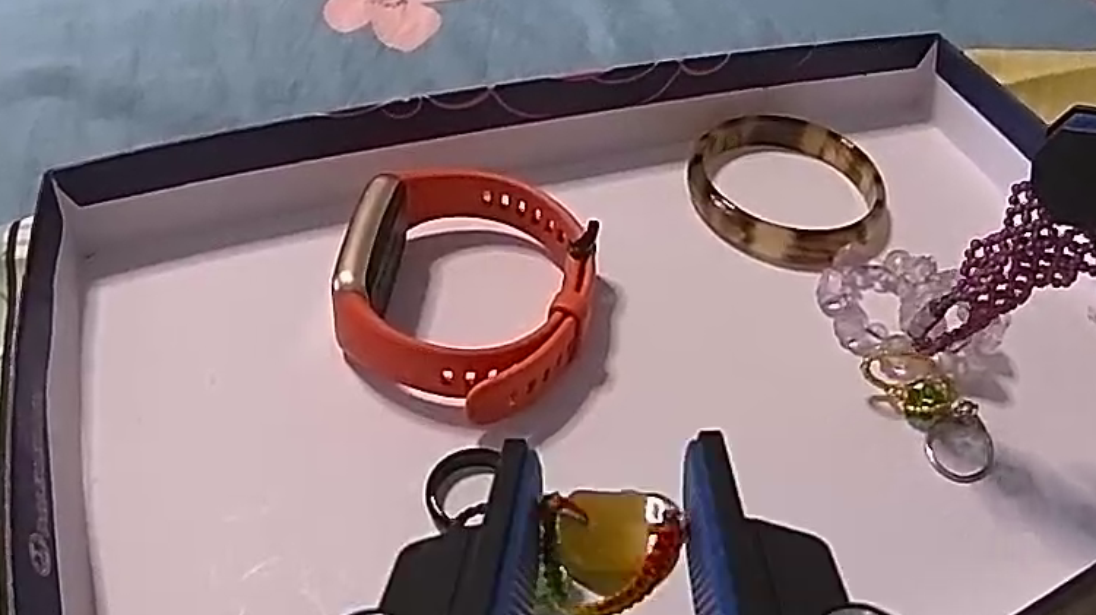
Toward the orange watch, the shallow white-lined box tray at (212, 490) must move in the image in this vertical direction: up.
The shallow white-lined box tray at (212, 490), as compared with the orange watch, is found further to the left in the image.
